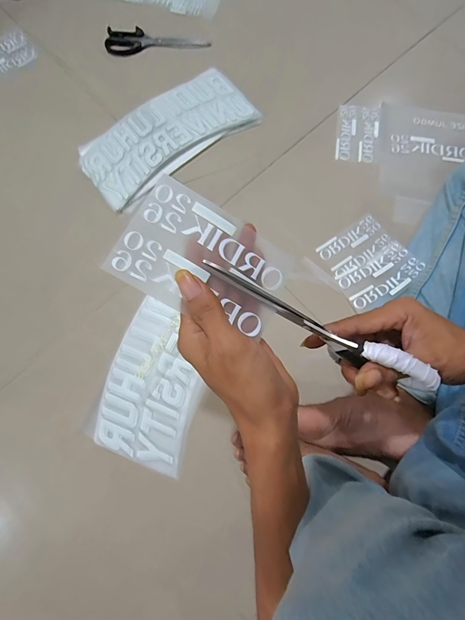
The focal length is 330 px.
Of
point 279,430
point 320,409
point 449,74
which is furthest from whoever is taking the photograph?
point 449,74

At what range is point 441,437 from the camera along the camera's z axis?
0.34 metres

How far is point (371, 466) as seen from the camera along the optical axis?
475 mm

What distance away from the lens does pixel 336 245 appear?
55.3 cm

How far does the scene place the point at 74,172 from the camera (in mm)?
623

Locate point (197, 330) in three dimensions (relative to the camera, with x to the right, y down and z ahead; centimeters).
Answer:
(-2.4, 1.4, 22.9)

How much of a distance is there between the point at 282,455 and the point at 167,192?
0.20 meters

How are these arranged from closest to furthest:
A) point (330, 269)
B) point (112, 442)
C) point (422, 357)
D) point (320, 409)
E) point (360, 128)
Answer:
point (422, 357) < point (320, 409) < point (112, 442) < point (330, 269) < point (360, 128)

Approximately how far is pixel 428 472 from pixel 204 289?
24.4 cm

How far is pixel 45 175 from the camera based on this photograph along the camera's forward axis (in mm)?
634

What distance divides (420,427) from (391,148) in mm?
484

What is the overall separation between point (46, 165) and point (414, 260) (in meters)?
0.68

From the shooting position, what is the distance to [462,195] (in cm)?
47.4

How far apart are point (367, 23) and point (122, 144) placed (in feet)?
2.09

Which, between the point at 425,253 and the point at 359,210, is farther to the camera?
the point at 359,210

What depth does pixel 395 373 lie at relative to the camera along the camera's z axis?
0.790 ft

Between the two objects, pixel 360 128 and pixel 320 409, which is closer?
pixel 320 409

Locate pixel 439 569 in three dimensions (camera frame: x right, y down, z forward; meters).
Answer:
(0.060, 0.076, 0.096)

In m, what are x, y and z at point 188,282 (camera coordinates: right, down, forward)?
(-0.031, -0.019, 0.230)

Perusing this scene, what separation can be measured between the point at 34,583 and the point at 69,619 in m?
0.07

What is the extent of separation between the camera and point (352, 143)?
0.60 m

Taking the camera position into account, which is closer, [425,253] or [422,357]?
[422,357]

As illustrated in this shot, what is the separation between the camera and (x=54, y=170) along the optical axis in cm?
63.5
